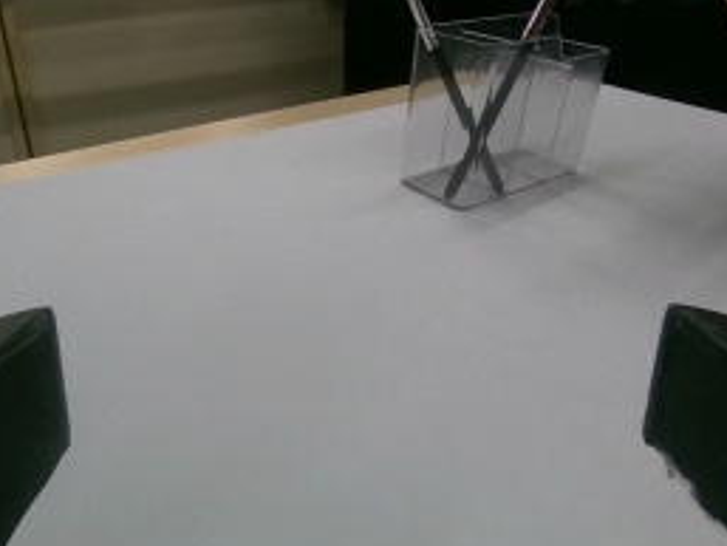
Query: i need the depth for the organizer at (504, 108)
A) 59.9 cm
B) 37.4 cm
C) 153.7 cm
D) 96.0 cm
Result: B
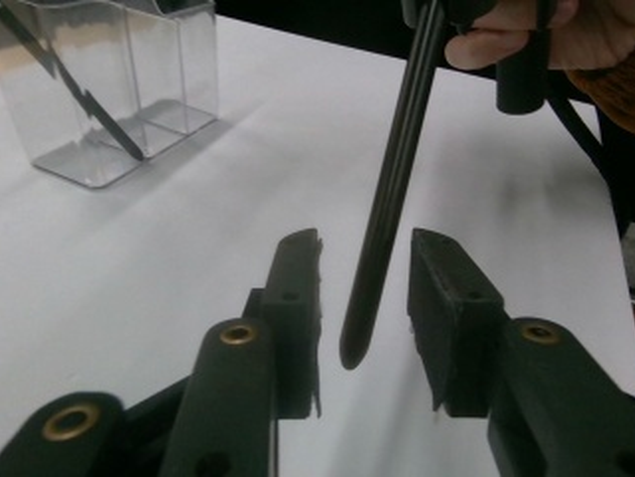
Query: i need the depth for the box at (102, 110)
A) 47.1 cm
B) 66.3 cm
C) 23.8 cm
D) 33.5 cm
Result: C
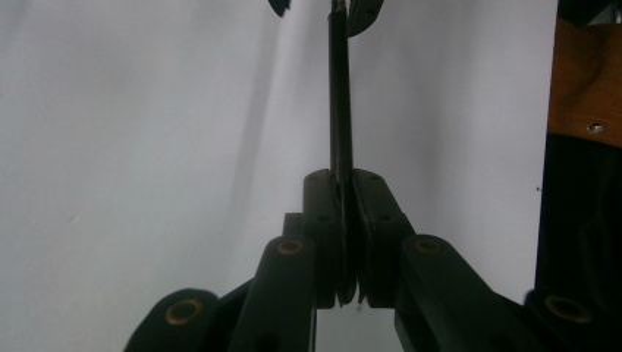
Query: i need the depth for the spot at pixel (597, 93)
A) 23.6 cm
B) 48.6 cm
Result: A
